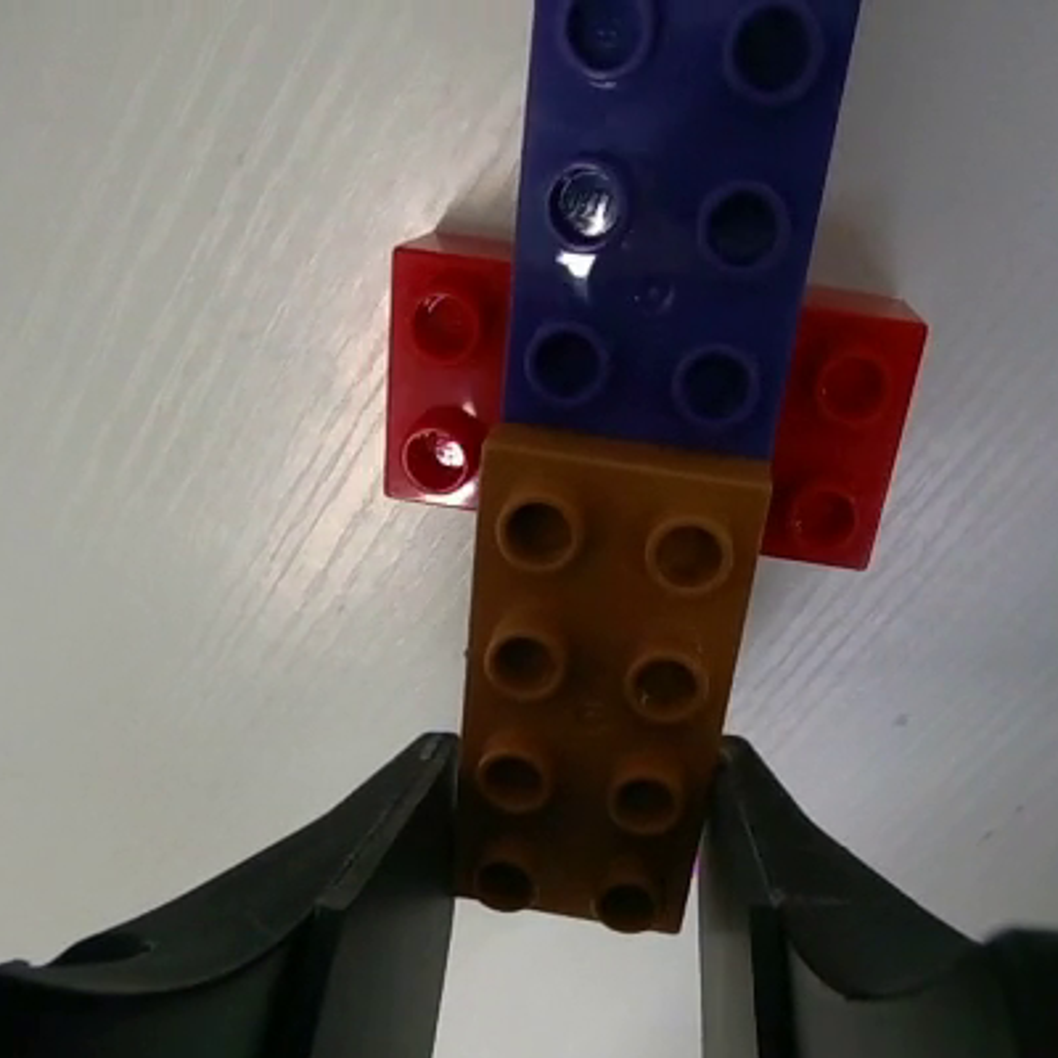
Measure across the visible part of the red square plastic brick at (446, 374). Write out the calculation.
Physical size ≈ 3.3 cm
Edges: (442, 503), (452, 236)
Apparent size = sqrt((452 - 442)^2 + (503 - 236)^2) = 267 px
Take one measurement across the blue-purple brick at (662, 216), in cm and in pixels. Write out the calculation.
Physical size ≈ 3.1 cm
Edges: (518, 205), (813, 229)
Apparent size = sqrt((813 - 518)^2 + (229 - 205)^2) = 296 px
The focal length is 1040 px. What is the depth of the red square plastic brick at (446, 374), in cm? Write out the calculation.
Distance = focal length * physical size / apparent size = 1040 * 3.3 / 267 = 12.9 cm
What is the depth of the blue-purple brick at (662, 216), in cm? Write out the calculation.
Distance = focal length * physical size / apparent size = 1040 * 3.1 / 296 = 10.9 cm
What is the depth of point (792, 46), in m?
0.100
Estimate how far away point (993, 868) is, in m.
0.181
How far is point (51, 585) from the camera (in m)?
0.165
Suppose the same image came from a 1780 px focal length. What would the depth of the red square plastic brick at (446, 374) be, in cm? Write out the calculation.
Distance = focal length * physical size / apparent size = 1780 * 3.3 / 267 = 22.0 cm
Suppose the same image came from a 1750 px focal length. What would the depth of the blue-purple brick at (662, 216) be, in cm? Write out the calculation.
Distance = focal length * physical size / apparent size = 1750 * 3.1 / 296 = 18.3 cm
